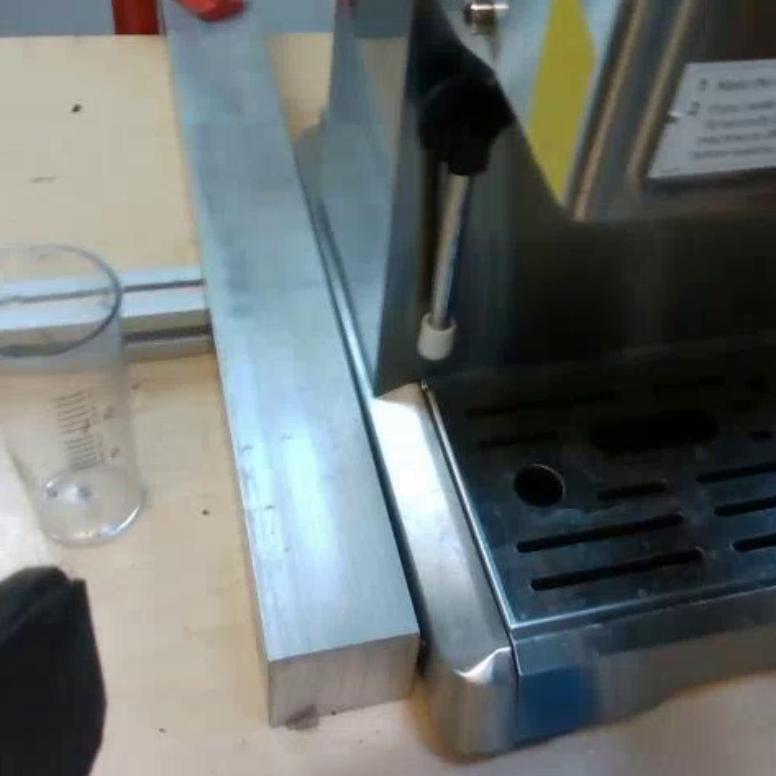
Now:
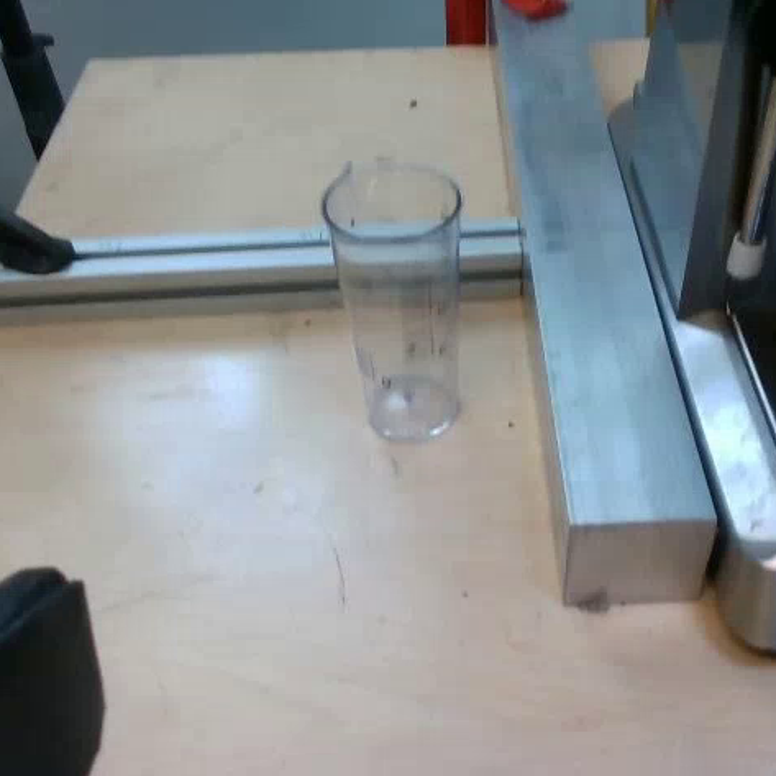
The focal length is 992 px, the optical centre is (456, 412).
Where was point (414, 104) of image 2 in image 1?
[78, 109]
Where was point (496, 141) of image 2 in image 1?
[175, 158]
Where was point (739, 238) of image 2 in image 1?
[428, 320]
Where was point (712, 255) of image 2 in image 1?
[404, 333]
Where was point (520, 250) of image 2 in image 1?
[204, 305]
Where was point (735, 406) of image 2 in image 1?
[434, 496]
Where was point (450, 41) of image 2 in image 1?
[117, 30]
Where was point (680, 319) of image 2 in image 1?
[376, 395]
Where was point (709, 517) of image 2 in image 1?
[411, 630]
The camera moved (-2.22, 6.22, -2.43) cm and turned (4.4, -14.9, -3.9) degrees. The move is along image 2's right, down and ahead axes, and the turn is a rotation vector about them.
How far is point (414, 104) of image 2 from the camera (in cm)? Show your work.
Match in image 1: (78, 109)
Lens distortion: small
Corrected for the turn = (78, 109) rotated by (-4.4, 14.9, 3.9) degrees = (374, 191)
Shift in y = 191 − 104 = 87 px
Pixels from centre = 191 − 412 = -221 px
Depth = (focal length × move down − pixels from centre × move ahead) / shift = (992 × 6.22 − (-221) × (-2.43)) / 87 = (6170.24 − 537.03) / 87 = 5633.21 / 87 = 64.7 cm
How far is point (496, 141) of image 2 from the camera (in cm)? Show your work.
Match in image 1: (175, 158)
Lens distortion: small
Corrected for the turn = (175, 158) rotated by (-4.4, 14.9, 3.9) degrees = (457, 237)
Shift in y = 237 − 141 = 96 px
Pixels from centre = 237 − 412 = -175 px
Depth = (focal length × move down − pixels from centre × move ahead) / shift = (992 × 6.22 − (-175) × (-2.43)) / 96 = (6170.24 − 425.25) / 96 = 5744.99 / 96 = 59.8 cm
